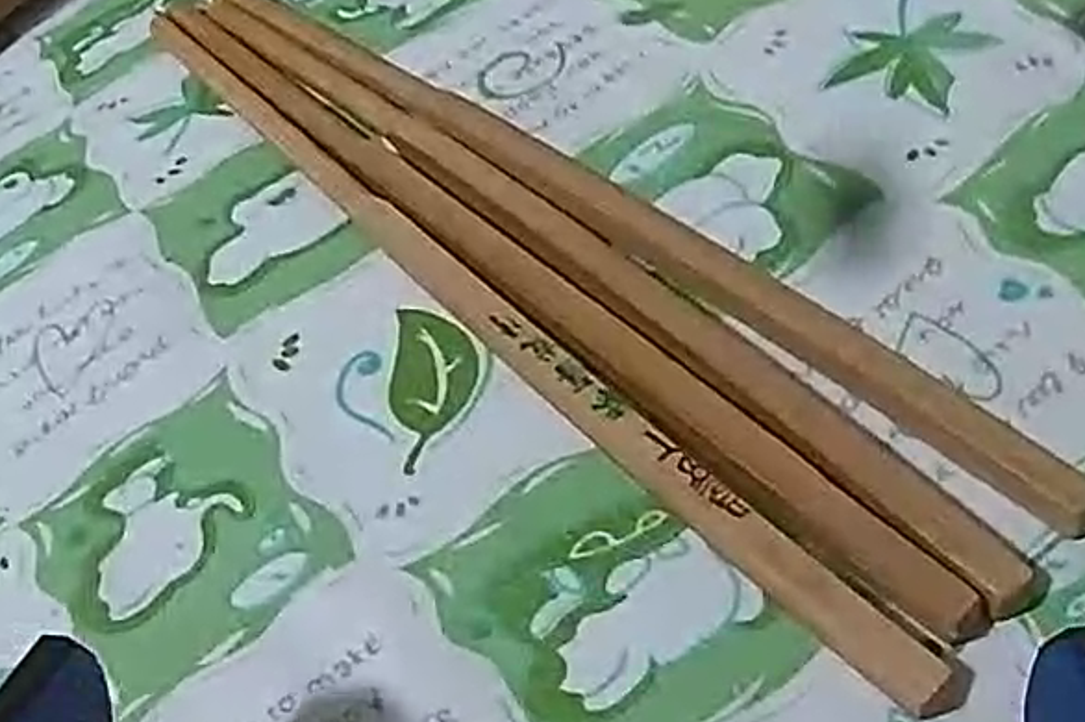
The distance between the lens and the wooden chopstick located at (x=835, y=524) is 13.1cm.
